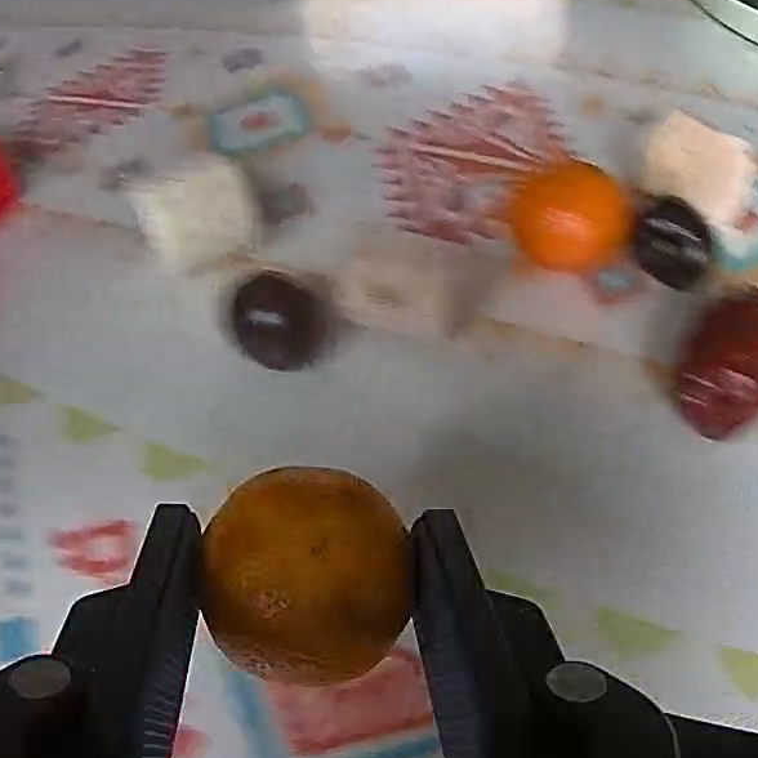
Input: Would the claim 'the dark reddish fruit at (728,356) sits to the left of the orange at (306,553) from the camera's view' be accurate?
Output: No
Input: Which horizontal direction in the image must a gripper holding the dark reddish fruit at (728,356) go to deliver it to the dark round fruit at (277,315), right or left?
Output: Left
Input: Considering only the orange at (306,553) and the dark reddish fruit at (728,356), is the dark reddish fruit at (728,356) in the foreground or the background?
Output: The background
